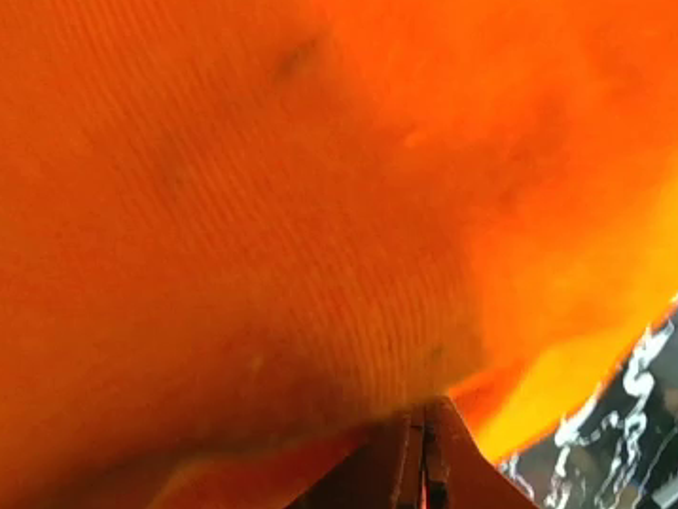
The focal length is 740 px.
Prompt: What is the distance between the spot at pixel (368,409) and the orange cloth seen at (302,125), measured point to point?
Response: It comes to 4.8 centimeters.

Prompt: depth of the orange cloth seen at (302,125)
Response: It's roughly 11.3 centimeters from the lens.

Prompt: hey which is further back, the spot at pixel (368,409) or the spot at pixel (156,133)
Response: Probably the spot at pixel (368,409).

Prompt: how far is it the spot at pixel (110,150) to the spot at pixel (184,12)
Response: Approximately 2.0 centimeters.

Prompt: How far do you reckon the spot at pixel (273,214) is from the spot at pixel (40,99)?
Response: Just about 3.3 centimeters.

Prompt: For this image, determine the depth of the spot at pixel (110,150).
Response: The spot at pixel (110,150) sits about 10.0 centimeters away.

